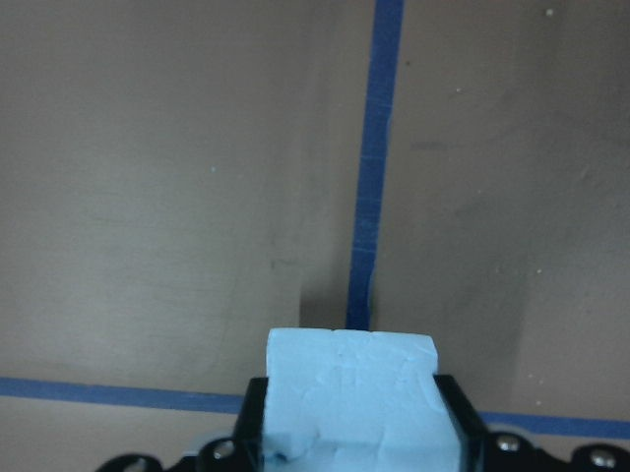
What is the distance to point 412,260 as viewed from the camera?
0.184 metres

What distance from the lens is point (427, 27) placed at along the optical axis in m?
0.160

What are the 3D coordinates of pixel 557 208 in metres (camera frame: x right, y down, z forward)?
(0.094, -0.011, 0.177)

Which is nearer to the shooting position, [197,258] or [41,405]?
[197,258]

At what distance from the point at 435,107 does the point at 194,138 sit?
0.297ft

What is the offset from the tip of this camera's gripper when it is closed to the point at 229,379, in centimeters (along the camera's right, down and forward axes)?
(-5.0, 0.5, 4.1)

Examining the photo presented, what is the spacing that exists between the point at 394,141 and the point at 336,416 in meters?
0.099

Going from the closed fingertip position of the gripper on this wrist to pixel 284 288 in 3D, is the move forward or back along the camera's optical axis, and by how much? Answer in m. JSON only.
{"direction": "forward", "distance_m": 0.028}

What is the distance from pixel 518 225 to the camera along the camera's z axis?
7.06 inches

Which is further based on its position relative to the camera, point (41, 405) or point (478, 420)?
point (41, 405)

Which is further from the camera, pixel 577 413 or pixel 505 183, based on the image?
pixel 577 413

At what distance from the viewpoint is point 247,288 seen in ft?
0.621

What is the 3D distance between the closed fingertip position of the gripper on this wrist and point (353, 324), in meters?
0.039

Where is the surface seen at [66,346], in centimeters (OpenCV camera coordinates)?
(-10.9, 4.8, 19.9)

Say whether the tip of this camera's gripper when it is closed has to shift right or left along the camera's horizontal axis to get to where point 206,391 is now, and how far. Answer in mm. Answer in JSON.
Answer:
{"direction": "left", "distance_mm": 61}

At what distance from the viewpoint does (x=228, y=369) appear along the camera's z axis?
20.0 centimetres

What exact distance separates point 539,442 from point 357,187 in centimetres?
14.6

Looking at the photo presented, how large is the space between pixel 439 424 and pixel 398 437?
0.044 ft

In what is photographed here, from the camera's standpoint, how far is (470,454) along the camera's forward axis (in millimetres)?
118

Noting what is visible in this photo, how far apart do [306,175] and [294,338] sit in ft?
0.204

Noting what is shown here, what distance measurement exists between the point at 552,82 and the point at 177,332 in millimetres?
177

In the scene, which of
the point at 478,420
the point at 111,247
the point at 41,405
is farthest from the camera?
the point at 41,405

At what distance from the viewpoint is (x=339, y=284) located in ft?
0.616

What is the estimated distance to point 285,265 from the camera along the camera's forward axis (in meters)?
0.186

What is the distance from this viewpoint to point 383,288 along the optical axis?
188 millimetres

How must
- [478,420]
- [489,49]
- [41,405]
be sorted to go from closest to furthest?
[478,420] < [489,49] < [41,405]

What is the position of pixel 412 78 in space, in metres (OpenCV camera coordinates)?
(0.035, -0.058, 0.165)
